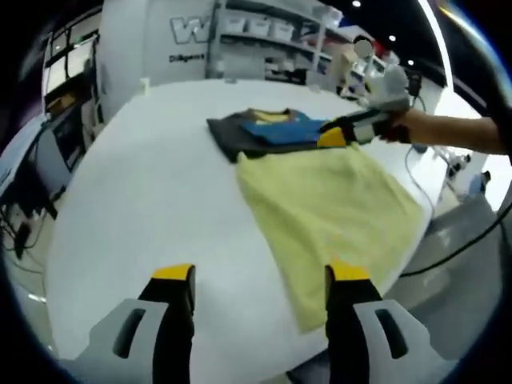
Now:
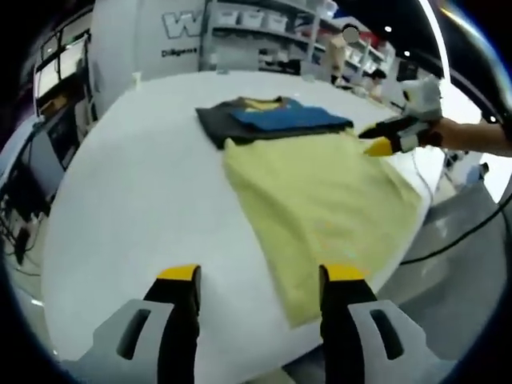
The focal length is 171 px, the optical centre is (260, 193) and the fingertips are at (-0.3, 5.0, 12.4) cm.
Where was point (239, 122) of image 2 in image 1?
[251, 135]
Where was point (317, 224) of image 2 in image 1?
[326, 236]
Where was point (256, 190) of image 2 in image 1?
[268, 203]
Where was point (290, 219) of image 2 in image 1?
[302, 232]
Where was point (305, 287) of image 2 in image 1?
[317, 295]
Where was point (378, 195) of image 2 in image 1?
[383, 208]
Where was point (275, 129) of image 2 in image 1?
[285, 143]
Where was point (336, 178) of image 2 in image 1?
[343, 192]
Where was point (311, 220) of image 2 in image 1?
[321, 232]
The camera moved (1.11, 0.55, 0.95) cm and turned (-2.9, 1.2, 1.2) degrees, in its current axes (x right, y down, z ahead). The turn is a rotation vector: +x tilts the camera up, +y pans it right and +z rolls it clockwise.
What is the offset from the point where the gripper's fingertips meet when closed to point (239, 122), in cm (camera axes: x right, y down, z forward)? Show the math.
In image 1: (251, 135)
Lens distortion: small
Corrected for the turn = (251, 135) rotated by (2.9, -1.2, -1.2) degrees = (246, 125)
Shift in x = 246 - 239 = 7 px, too small to triangulate
Depth by eye ~ 29.7 cm
Right of the camera ~ -3.8 cm
Down from the camera ~ -13.1 cm
From the fingertips = (right, down, depth) - fingertips = (-3.8, -13.1, 29.7) - (-0.3, 5.0, 12.4) = (-3.5, -18.1, 17.3) cm
Between the fingers? no
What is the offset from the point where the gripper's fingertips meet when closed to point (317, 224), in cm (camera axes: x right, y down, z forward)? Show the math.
In image 1: (326, 236)
Lens distortion: small
Corrected for the turn = (326, 236) rotated by (2.9, -1.2, -1.2) degrees = (322, 225)
Shift in x = 322 - 317 = 5 px, too small to triangulate
Depth by eye ~ 17.2 cm
Right of the camera ~ 6.0 cm
Down from the camera ~ 3.3 cm
From the fingertips = (right, down, depth) - fingertips = (6.0, 3.3, 17.2) - (-0.3, 5.0, 12.4) = (6.3, -1.7, 4.8) cm
Between the fingers? no
